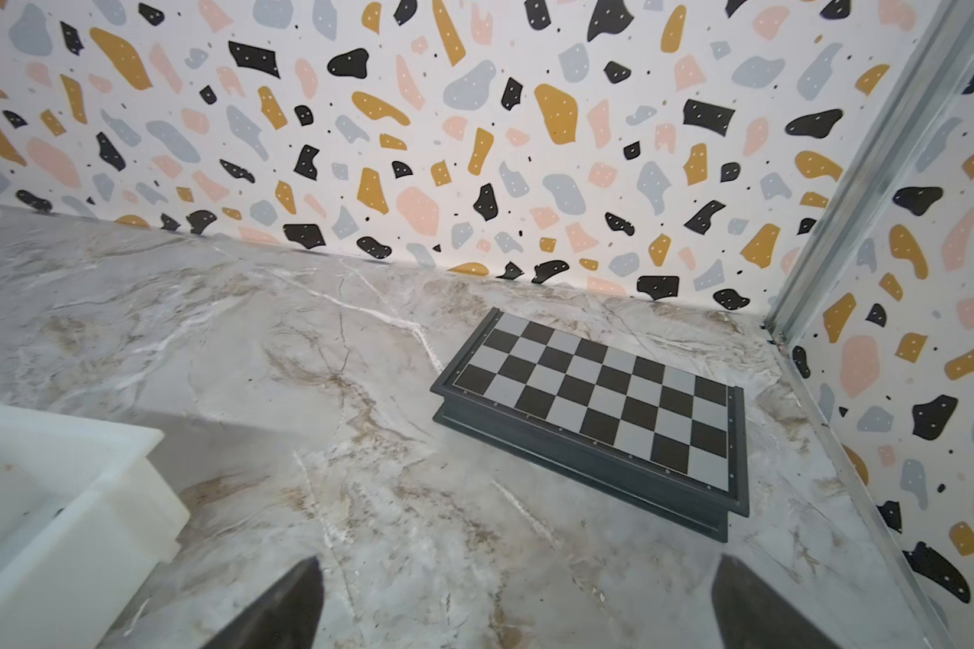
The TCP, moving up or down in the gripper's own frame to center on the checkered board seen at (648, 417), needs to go 0.101 meters down.
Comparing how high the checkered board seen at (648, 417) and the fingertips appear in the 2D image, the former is higher.
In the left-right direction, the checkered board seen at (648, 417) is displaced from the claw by 0.102 meters right.
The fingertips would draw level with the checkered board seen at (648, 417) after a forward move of 0.206 meters.
